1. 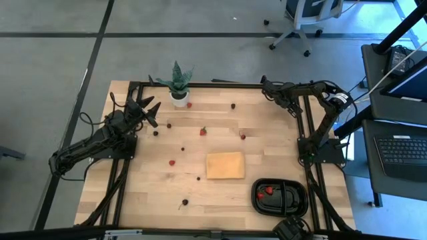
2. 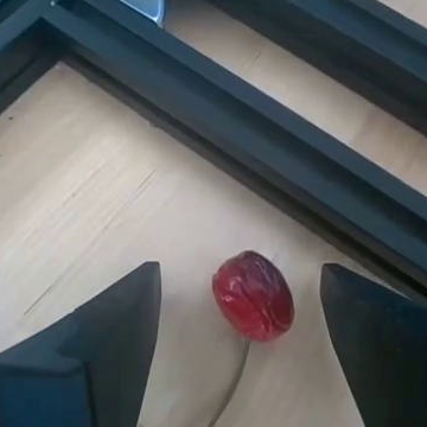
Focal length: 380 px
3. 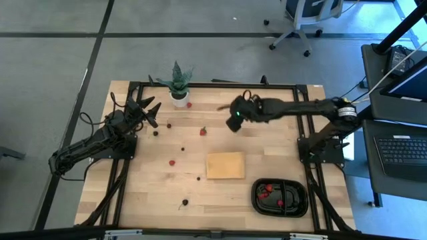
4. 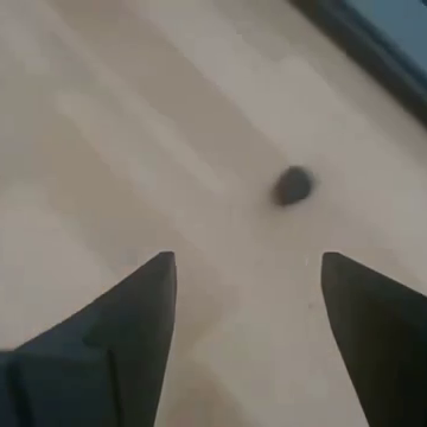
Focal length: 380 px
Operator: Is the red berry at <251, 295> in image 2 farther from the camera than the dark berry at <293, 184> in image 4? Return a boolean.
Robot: False
